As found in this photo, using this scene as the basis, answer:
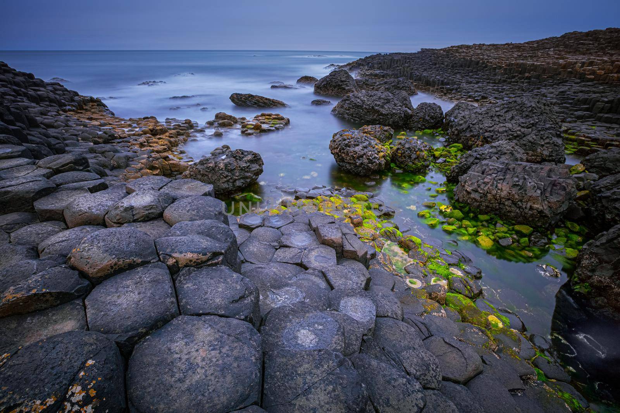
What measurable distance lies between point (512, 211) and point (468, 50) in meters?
71.9

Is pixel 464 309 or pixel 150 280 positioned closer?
pixel 150 280

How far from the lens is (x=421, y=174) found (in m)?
8.40

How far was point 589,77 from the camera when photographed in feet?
66.6

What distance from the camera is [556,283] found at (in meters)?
4.41

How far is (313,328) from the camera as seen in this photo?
6.99ft

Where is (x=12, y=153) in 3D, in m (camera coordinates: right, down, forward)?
(-4.18, -0.75, 3.68)

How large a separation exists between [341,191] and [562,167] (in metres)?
5.12

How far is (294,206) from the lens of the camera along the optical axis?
6.45 metres

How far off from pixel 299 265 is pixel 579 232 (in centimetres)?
620

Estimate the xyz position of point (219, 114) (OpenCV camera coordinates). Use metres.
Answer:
(-4.96, -5.05, 14.43)

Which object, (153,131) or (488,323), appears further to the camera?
(153,131)

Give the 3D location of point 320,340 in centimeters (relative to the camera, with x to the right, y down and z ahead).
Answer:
(8, 104, 202)

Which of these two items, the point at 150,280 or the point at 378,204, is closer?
the point at 150,280

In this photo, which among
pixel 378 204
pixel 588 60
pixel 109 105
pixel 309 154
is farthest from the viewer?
pixel 588 60

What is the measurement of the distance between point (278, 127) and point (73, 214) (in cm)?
1114

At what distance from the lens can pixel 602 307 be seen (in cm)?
378

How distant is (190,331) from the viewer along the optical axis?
5.60 feet

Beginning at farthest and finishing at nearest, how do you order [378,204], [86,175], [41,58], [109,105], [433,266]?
[41,58]
[109,105]
[378,204]
[433,266]
[86,175]

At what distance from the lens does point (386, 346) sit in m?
2.35

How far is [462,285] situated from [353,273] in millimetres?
1995

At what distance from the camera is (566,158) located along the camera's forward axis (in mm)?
9586

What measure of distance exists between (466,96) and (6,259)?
24.7m
